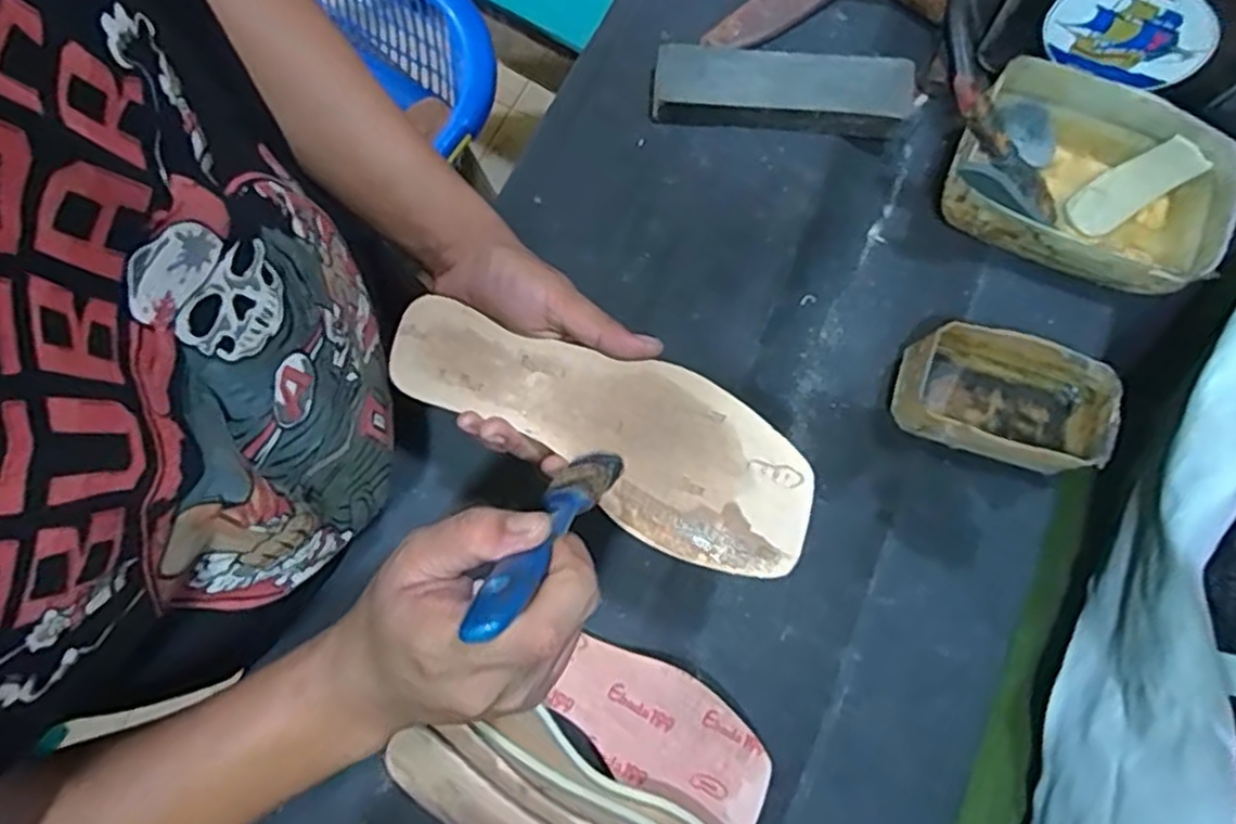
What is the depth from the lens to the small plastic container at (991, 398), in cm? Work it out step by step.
Opposite edges: (897, 366), (1119, 427)
Physical span across the line of sight ≈ 15.7 cm
Span in pixels = √((1119 - 897)² + (427 - 366)²) = 230 px
Focal length ≈ 780 px
Distance = focal length · physical span / span in pixels = 780 · 15.7 / 230 = 53.2 cm
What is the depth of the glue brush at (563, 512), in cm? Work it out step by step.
Opposite edges: (604, 452), (467, 644)
Physical span across the line of sight ≈ 10.0 cm
Span in pixels = √((604 - 467)² + (644 - 452)²) = 236 px
Distance = focal length · physical span / span in pixels = 780 · 10.0 / 236 = 33.1 cm
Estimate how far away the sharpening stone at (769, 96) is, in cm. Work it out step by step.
Opposite edges: (652, 81), (918, 100)
Physical span across the line of sight ≈ 20.9 cm
Span in pixels = √((918 - 652)² + (100 - 81)²) = 267 px
Distance = focal length · physical span / span in pixels = 780 · 20.9 / 267 = 61.1 cm
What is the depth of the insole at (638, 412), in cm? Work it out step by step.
Opposite edges: (409, 305), (803, 550)
Physical span across the line of sight ≈ 24.8 cm
Span in pixels = √((803 - 409)² + (550 - 305)²) = 464 px
Distance = focal length · physical span / span in pixels = 780 · 24.8 / 464 = 41.7 cm
